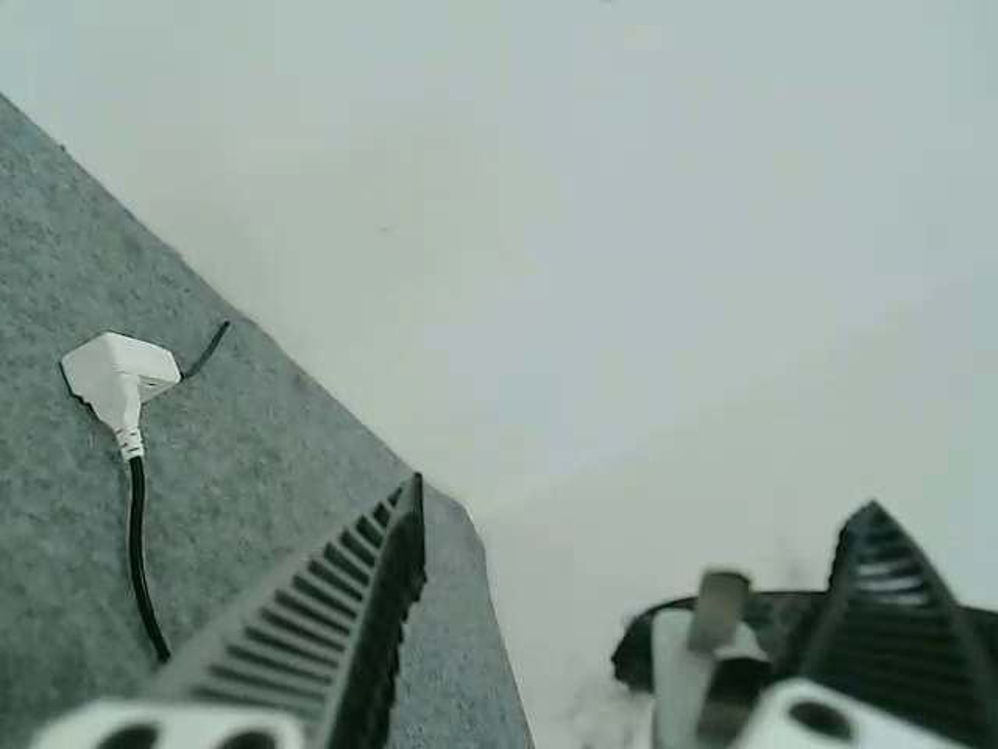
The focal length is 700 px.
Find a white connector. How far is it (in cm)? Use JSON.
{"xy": [116, 370], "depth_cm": 32.0}
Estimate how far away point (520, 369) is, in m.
0.66
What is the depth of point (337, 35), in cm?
40.7
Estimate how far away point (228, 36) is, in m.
0.39
